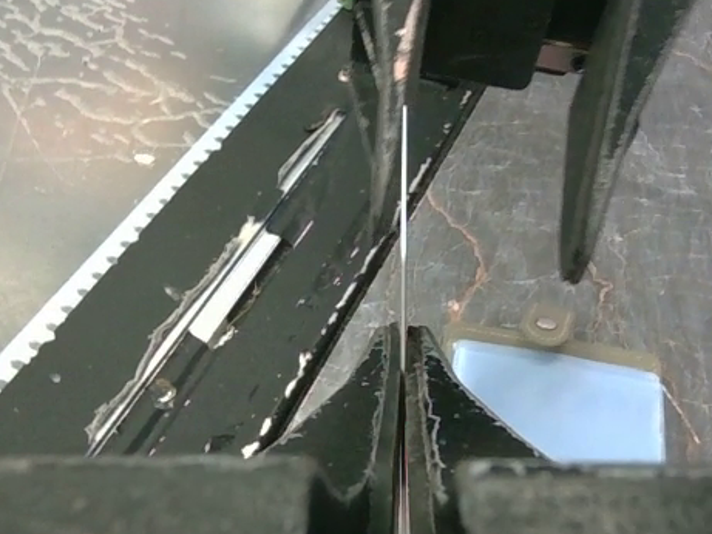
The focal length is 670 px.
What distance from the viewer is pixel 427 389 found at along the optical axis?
0.101 m

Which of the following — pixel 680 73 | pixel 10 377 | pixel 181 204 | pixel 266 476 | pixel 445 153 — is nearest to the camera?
pixel 266 476

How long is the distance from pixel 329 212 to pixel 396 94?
0.677 feet

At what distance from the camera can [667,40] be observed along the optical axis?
159mm

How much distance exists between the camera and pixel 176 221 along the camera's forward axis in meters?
0.360

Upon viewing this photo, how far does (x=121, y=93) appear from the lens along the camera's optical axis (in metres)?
0.421

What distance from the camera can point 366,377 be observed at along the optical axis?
0.107 metres

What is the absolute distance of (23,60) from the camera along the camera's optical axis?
0.437 metres

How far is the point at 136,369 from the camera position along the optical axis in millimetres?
309

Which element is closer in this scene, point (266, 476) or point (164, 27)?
point (266, 476)

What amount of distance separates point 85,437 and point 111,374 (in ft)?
0.098

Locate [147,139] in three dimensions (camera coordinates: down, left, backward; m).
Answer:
(-0.074, 0.120, -0.397)

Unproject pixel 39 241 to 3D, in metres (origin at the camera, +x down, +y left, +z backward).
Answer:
(-0.013, 0.160, -0.354)

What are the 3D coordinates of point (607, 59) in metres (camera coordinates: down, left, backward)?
(-0.054, -0.065, -0.168)

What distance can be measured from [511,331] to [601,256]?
0.076m

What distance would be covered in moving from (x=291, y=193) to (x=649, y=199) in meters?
0.207

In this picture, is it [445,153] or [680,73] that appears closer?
[445,153]

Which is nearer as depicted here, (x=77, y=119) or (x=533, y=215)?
(x=533, y=215)

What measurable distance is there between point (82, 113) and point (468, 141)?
23.1cm

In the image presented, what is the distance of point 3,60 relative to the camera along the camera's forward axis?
1.433 feet

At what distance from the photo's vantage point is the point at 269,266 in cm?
34.7

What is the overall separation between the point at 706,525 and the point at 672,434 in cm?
30.0

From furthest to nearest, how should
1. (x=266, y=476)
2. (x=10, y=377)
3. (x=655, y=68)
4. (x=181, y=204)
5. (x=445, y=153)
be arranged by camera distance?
(x=445, y=153)
(x=181, y=204)
(x=10, y=377)
(x=655, y=68)
(x=266, y=476)
